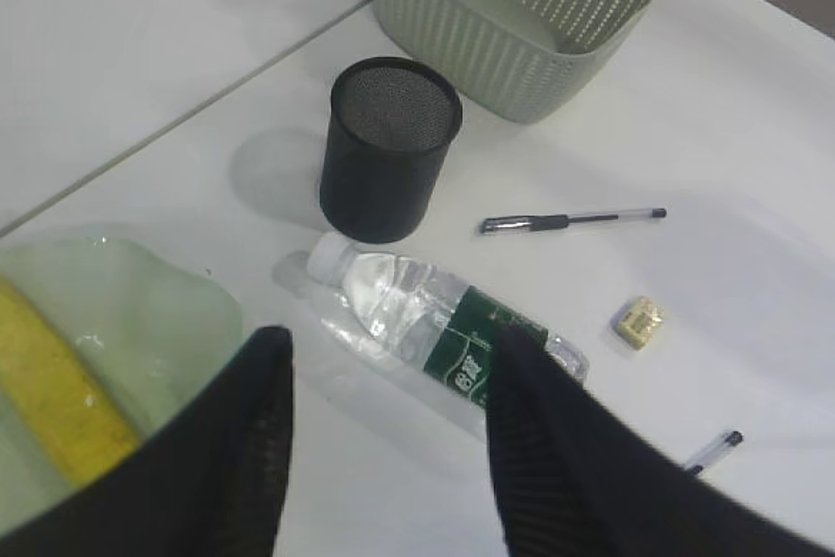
In the camera's view, which way, right or left, should the yellow banana be pushed to move it away from the gripper?
A) right
B) left
-> B)
Starting at the middle of the photo, does the path to the yellow banana head towards or away from the right border?
A) away from
B) towards
-> A)
